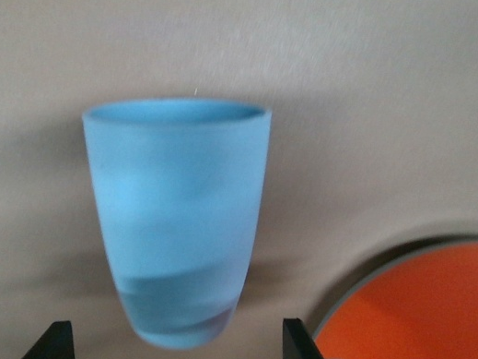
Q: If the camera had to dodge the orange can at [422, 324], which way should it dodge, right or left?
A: left
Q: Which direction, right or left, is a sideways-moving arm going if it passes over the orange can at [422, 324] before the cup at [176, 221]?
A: left
